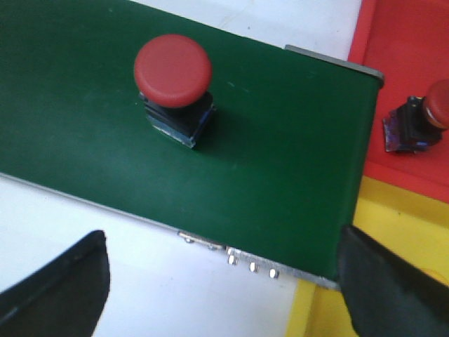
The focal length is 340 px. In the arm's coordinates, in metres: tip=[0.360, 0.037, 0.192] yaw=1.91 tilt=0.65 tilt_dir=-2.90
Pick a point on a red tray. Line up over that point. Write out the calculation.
Red tray: at (401, 36)
Spot straight below the gripper: (215, 261)
Gap right in the picture ≈ 0.188 m
Gap up in the picture ≈ 0.211 m
Picture right, in the arm's axes = (cos(yaw), sin(yaw)) = (cos(1.91), sin(1.91)) = (-0.333, 0.943)
Picture up, in the arm's axes = (-sin(yaw), cos(yaw)) = (-0.943, -0.333)
Move = gap right × picture right + gap up × picture up = 0.188 × (-0.333, 0.943) + 0.211 × (-0.943, -0.333) = (-0.262, 0.107) m
Goal = tip + move = (0.360, 0.037) + (-0.262, 0.107) = (0.098, 0.144) m
Distance to move = √((-0.262)² + 0.107²) = 0.283 m
Lined up before the move (within 0.02 m)? 0.283 ≥ 0.02, so no
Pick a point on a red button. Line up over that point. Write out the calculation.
Red button: at (172, 64)
Spot straight below the gripper: (215, 261)
Gap right in the picture ≈ -0.024 m
Gap up in the picture ≈ 0.090 m
Picture right, in the arm's axes = (cos(yaw), sin(yaw)) = (cos(1.91), sin(1.91)) = (-0.333, 0.943)
Picture up, in the arm's axes = (-sin(yaw), cos(yaw)) = (-0.943, -0.333)
Move = gap right × picture right + gap up × picture up = -0.024 × (-0.333, 0.943) + 0.090 × (-0.943, -0.333) = (-0.077, -0.053) m
Goal = tip + move = (0.360, 0.037) + (-0.077, -0.053) = (0.283, -0.016) m
Distance to move = √((-0.077)² + (-0.053)²) = 0.093 m
Lined up before the move (within 0.02 m)? 0.093 ≥ 0.02, so no
